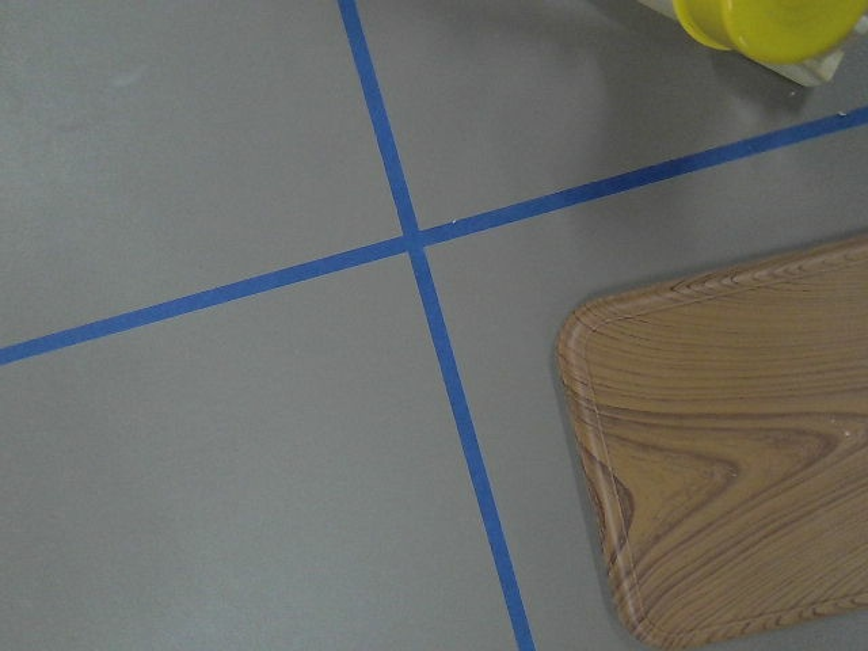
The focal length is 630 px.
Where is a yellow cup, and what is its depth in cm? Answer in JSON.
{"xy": [769, 30], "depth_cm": 28.0}
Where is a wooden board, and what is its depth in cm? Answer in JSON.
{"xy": [715, 385], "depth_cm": 36.7}
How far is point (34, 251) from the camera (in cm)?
39.2
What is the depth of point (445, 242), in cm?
38.3
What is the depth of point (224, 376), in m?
0.392
